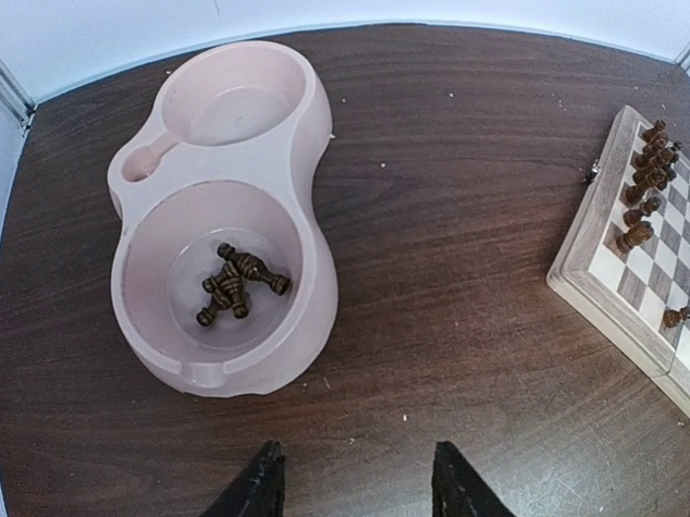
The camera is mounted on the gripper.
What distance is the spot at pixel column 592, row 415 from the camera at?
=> 22.8cm
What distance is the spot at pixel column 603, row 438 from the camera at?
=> 22.1cm
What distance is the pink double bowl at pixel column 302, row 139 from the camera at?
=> 26.1cm
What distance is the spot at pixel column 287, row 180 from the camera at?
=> 23.4cm
